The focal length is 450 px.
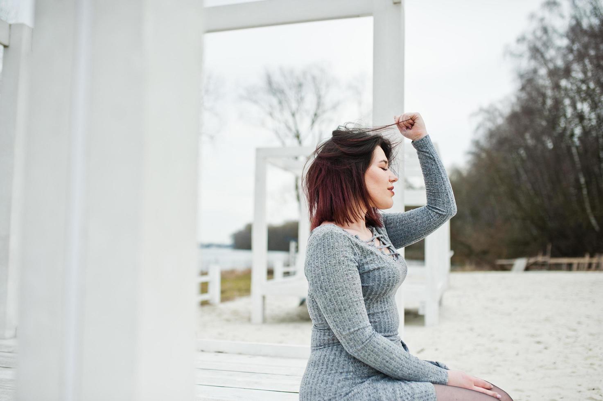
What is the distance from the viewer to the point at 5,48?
3.93 ft

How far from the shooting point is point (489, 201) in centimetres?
1606

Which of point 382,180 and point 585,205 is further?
point 585,205

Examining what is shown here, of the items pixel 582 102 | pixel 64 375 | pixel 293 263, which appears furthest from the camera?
pixel 582 102

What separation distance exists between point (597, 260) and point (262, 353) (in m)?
12.6

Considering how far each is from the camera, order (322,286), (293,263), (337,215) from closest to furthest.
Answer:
(322,286)
(337,215)
(293,263)

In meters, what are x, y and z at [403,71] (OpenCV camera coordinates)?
(0.52, -0.66, 2.30)

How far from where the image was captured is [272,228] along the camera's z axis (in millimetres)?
10312

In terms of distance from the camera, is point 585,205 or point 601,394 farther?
point 585,205

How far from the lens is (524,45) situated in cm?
1401

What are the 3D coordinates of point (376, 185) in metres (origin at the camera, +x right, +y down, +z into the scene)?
(0.22, -0.05, 1.32)

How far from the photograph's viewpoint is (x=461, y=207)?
53.5 ft

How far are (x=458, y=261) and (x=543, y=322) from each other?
35.6 feet

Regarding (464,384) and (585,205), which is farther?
(585,205)

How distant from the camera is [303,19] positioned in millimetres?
2543

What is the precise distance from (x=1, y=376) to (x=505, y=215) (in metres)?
16.6

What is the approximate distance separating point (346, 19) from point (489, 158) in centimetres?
1451

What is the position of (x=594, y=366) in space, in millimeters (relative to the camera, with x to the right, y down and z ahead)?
(2266, 1280, 3469)

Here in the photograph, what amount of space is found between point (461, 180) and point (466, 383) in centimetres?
1636

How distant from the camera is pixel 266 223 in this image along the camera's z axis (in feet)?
18.2

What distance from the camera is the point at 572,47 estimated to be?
1293 centimetres

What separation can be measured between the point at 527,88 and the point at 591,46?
2106 millimetres

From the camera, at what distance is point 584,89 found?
12.9 m
